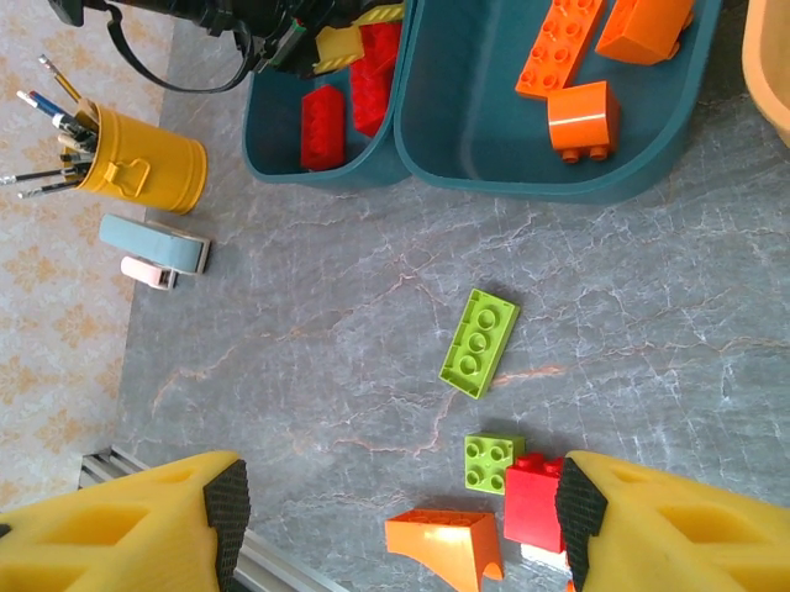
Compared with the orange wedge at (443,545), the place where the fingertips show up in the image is higher.
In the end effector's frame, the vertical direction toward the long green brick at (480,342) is down.
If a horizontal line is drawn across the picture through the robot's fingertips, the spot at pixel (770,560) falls below it.
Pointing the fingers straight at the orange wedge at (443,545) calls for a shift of 3 cm right and 19 cm down.
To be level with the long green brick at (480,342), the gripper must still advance 20 cm.
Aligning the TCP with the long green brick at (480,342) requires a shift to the right.
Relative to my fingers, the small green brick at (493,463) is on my right.
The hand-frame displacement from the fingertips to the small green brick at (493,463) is 5 cm right, 14 cm down and 14 cm forward.
